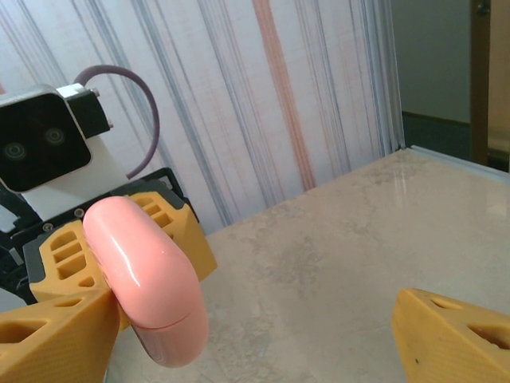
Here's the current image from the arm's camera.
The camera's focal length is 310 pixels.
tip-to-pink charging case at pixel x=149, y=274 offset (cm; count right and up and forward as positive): -2.9, 1.3, -0.3
